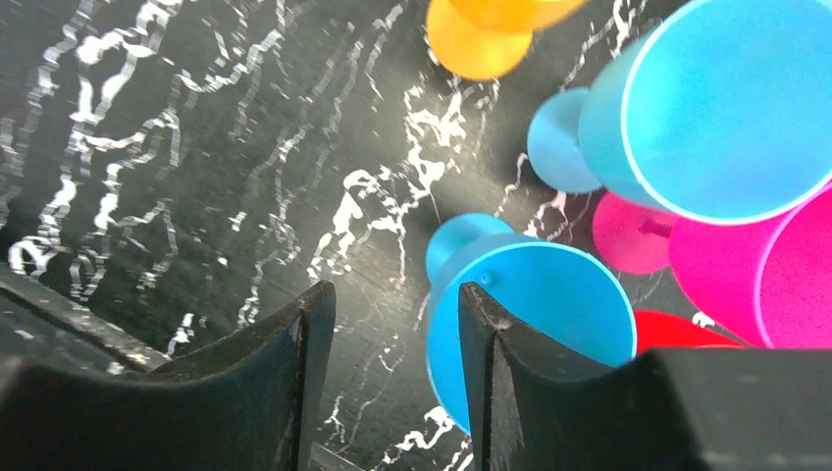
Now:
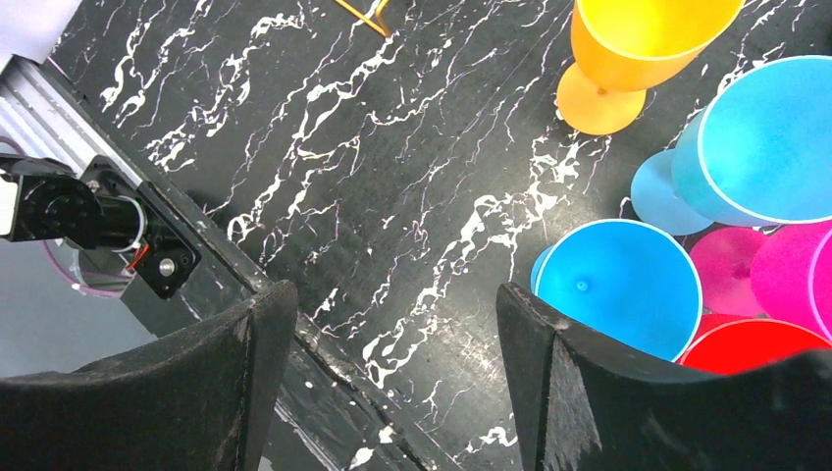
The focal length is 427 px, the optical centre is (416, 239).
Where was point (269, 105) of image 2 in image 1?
[20, 72]
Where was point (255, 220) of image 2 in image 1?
[53, 243]
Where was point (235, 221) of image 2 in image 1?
[21, 247]
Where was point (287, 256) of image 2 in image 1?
[113, 284]
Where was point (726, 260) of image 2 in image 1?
[633, 217]
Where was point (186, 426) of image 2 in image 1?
on the gripper
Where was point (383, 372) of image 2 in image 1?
hidden
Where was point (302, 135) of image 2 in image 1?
[90, 116]
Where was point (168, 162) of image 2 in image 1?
out of view
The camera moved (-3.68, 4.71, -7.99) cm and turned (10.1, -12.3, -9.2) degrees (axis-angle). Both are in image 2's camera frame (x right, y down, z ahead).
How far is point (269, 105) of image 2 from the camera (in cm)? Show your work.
Match in image 1: (20, 72)
Lens distortion: small
With the camera's turn undone = (20, 72) rotated by (-10.1, 12.3, 9.2) degrees = (198, 129)
Disparity in x = 198 − 269 = -71 px
Pixels from centre = 198 − 416 = -218 px
Depth = (focal length × move right − pixels from centre × move ahead) / disparity = (427 × (-3.68) − (-218) × (-7.99)) / (-71) = (-1571.36 − 1741.82) / (-71) = -3313.18 / (-71) = 46.7 cm
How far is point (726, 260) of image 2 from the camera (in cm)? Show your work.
Match in image 1: (633, 217)
Lens distortion: small
With the camera's turn undone = (633, 217) rotated by (-10.1, 12.3, 9.2) degrees = (764, 344)
Disparity in y = 344 − 260 = 84 px
Pixels from centre = 344 − 239 = 105 px
Depth = (focal length × move down − pixels from centre × move ahead) / disparity = (427 × 4.71 − 105 × (-7.99)) / 84 = (2011.17 − (-838.95)) / 84 = 2850.12 / 84 = 33.9 cm
